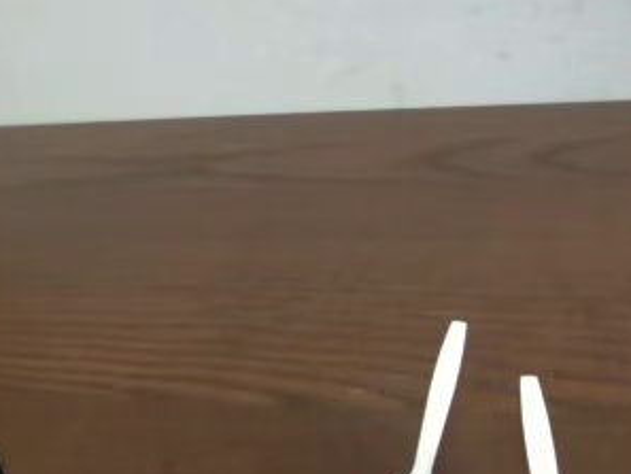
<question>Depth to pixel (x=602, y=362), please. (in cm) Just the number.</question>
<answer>33.5</answer>
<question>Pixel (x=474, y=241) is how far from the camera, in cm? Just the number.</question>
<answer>43.4</answer>
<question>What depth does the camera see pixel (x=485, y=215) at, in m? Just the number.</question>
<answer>0.456</answer>
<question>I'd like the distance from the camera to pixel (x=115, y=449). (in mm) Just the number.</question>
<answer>326</answer>
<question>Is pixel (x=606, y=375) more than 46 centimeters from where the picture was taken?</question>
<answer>no</answer>
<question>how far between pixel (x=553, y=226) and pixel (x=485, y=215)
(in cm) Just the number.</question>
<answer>4.4</answer>
